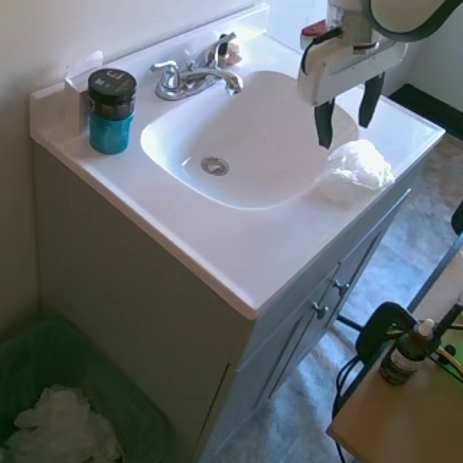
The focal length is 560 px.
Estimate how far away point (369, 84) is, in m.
0.855
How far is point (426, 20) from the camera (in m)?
0.597
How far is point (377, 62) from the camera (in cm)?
81.4
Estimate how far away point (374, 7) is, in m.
0.618
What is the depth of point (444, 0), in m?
0.579
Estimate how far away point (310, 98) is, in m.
0.768
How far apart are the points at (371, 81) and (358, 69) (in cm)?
6.6
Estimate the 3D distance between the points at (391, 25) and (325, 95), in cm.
17.5
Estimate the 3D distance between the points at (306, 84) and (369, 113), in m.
0.174
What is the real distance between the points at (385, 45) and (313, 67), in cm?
14.3
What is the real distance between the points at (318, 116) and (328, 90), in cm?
6.5
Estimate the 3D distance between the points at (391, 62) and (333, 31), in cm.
13.8
